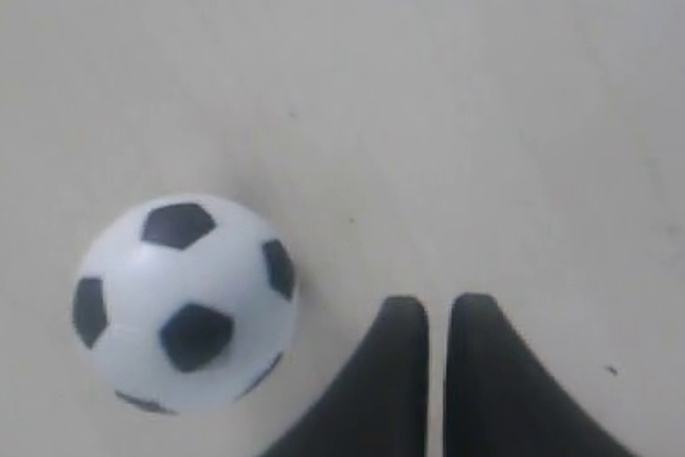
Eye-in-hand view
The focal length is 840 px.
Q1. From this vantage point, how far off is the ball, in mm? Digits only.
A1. 120

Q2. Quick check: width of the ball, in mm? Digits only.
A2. 32

